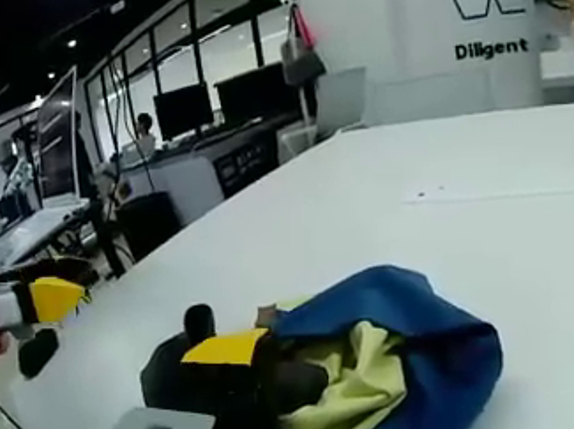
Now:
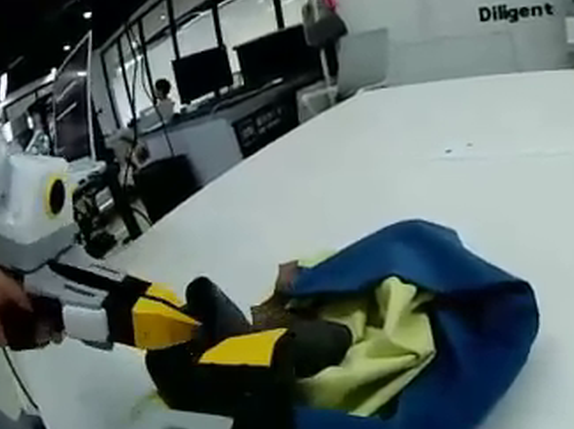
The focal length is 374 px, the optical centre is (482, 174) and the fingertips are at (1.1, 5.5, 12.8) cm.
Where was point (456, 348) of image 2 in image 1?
[426, 388]
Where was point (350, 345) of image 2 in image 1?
[326, 385]
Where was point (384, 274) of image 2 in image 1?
[356, 318]
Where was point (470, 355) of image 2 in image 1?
[439, 394]
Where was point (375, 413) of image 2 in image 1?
out of view
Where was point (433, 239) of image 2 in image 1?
[402, 284]
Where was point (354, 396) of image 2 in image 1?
out of view
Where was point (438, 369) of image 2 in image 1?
[408, 408]
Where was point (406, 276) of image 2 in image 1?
[377, 320]
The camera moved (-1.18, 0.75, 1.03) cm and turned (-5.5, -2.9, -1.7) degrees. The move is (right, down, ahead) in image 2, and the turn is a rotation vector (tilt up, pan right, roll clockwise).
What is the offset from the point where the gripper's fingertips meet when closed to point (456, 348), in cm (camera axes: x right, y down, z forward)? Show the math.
Same point in image 1: (426, 388)
Lens distortion: too large to triangulate
Estimated depth ≈ 18.5 cm
Right of the camera ≈ -1.4 cm
Down from the camera ≈ 9.4 cm
Offset = (right, down, depth) - fingertips = (-1.4, 9.4, 18.5) - (1.1, 5.5, 12.8) = (-2.5, 3.9, 5.7) cm
Between the fingers? no
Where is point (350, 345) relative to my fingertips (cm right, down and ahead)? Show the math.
Same point in image 1: (326, 385)
Lens distortion: too large to triangulate
Estimated depth ≈ 19.8 cm
Right of the camera ≈ -7.9 cm
Down from the camera ≈ 10.3 cm
Offset = (right, down, depth) - fingertips = (-7.9, 10.3, 19.8) - (1.1, 5.5, 12.8) = (-9.0, 4.8, 7.0) cm
Between the fingers? no
